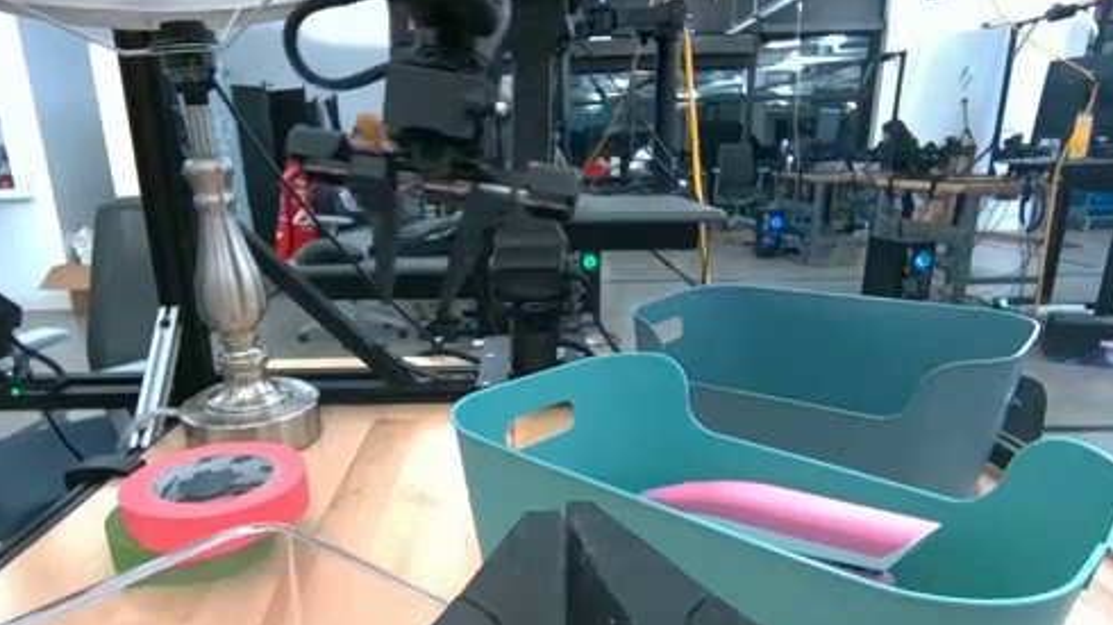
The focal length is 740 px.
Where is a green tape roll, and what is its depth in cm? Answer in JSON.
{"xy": [207, 571], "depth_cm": 45.7}
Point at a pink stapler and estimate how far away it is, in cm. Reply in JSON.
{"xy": [848, 535], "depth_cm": 34.5}
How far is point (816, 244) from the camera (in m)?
5.35
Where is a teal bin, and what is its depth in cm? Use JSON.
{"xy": [857, 380], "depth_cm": 64.1}
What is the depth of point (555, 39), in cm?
69.0
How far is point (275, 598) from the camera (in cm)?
43.7
